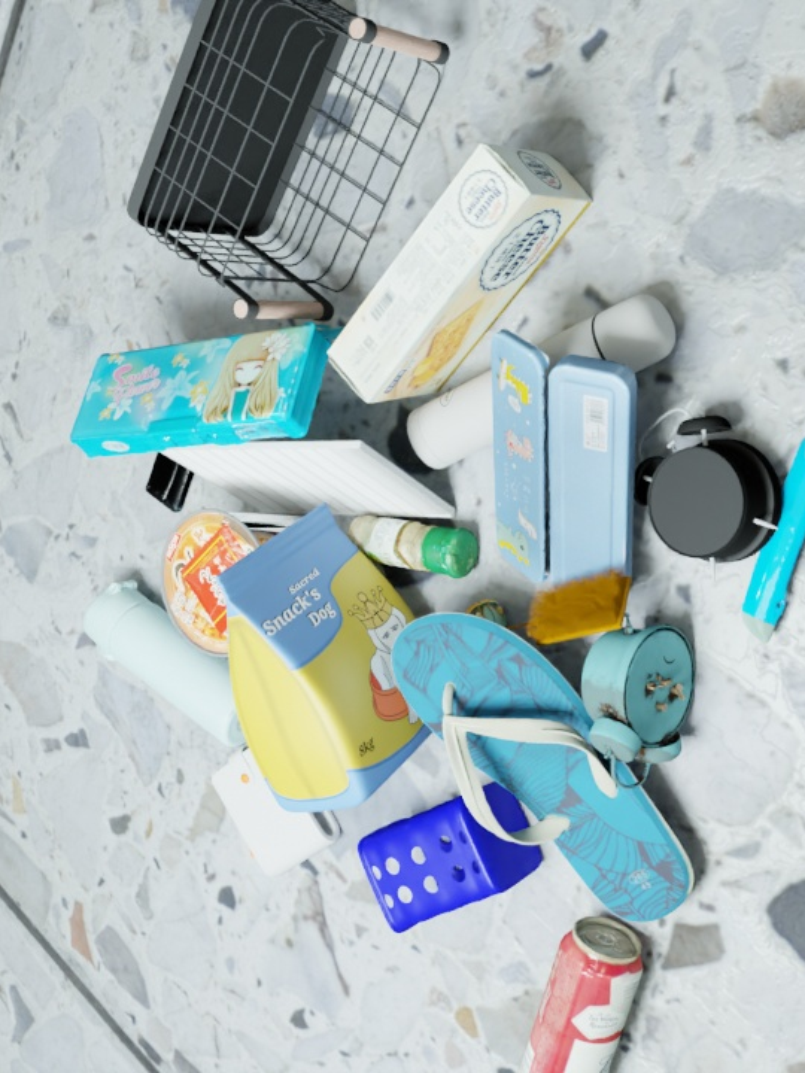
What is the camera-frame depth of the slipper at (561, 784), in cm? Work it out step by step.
Edges: (413, 620), (688, 897)
True span parallel to the image plane ~ 29.3 cm
Span in the image = sqrt((688 - 413)**2 + (897 - 620)**2) = 390 px
Focal length ~ 1370 px
Depth = focal length * true span / span in the image = 1370 * 29.3 / 390 = 102.9 cm
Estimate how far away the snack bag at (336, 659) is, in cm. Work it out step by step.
Edges: (312, 510), (353, 807)
True span parallel to the image plane ~ 24.1 cm
Span in the image = sqrt((353 - 312)**2 + (807 - 510)**2) = 300 px
Depth = focal length * true span / span in the image = 1370 * 24.1 / 300 = 110.1 cm
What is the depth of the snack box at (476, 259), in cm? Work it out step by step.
Edges: (549, 154), (364, 401)
True span parallel to the image plane ~ 23.4 cm
Span in the image = sqrt((549 - 364)**2 + (401 - 154)**2) = 309 px
Depth = focal length * true span / span in the image = 1370 * 23.4 / 309 = 103.7 cm
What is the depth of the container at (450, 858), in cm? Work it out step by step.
Edges: (368, 882), (526, 818)
True span parallel to the image plane ~ 14.0 cm
Span in the image = sqrt((526 - 368)**2 + (882 - 818)**2) = 170 px
Depth = focal length * true span / span in the image = 1370 * 14.0 / 170 = 112.8 cm
